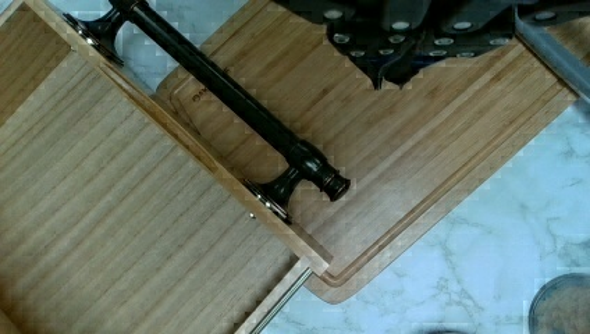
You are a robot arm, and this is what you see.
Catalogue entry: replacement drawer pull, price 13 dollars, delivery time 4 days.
Input: At what distance from the camera does the handle near 237,105 appear? I need it in cm.
Output: About 37.9 centimeters
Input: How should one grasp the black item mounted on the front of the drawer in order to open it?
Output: Around the middle of its bar
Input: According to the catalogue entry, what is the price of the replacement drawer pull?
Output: The replacement drawer pull is priced at 13 dollars.
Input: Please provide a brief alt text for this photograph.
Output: Gripper above an open drawer and board
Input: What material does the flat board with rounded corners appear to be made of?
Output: Wood, possibly bamboo
